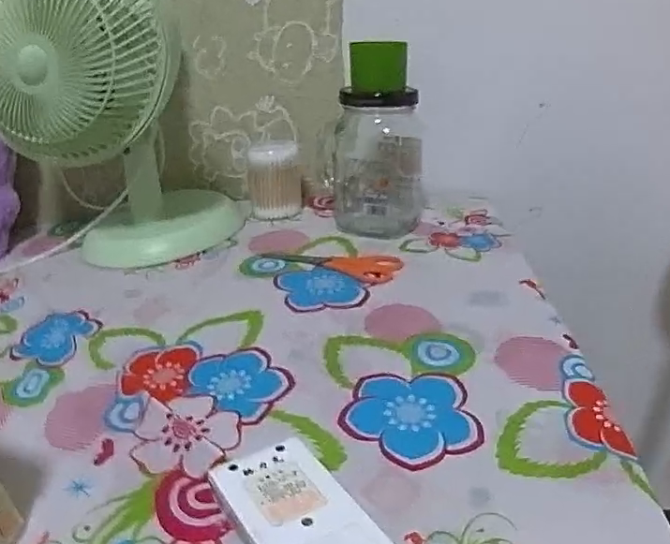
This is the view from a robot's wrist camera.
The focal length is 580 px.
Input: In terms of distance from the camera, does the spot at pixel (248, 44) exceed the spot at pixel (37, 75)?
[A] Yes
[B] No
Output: [A] Yes
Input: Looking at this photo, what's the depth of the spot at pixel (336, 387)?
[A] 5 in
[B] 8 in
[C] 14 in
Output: [C] 14 in
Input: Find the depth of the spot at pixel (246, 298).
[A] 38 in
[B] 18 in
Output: [B] 18 in
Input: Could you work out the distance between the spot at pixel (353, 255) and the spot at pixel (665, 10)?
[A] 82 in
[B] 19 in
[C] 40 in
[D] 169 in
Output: [B] 19 in
